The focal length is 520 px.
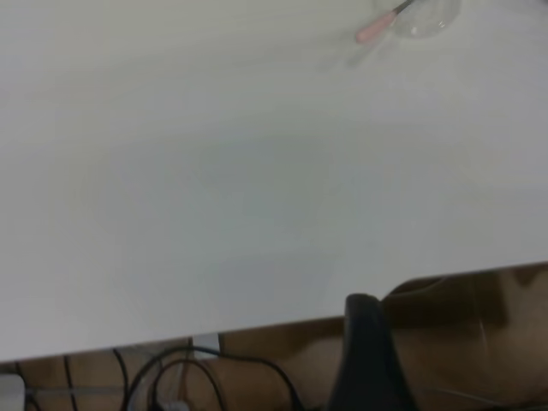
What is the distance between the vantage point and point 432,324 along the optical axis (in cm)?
113.9

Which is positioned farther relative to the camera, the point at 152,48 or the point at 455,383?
the point at 455,383

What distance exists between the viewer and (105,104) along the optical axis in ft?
1.756

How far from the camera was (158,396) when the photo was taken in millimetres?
1235

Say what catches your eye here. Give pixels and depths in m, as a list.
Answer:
- spoon (377, 26): 0.544 m

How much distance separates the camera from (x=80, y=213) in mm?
505

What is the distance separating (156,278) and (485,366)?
0.875 metres

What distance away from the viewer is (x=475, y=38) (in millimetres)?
536

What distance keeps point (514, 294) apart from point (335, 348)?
41.1 cm

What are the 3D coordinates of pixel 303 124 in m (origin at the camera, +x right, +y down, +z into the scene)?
(0.024, -0.087, 0.521)

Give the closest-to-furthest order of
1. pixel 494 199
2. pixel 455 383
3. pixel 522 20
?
1. pixel 494 199
2. pixel 522 20
3. pixel 455 383

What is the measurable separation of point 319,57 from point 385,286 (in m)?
0.241

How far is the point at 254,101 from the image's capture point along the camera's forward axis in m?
0.530

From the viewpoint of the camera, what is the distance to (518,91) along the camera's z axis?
1.703 ft

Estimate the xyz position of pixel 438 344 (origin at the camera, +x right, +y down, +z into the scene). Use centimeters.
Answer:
(34.0, 28.5, 113.0)

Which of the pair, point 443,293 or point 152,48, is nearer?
point 152,48

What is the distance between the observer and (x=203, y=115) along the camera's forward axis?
0.528 m

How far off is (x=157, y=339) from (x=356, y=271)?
0.623 ft
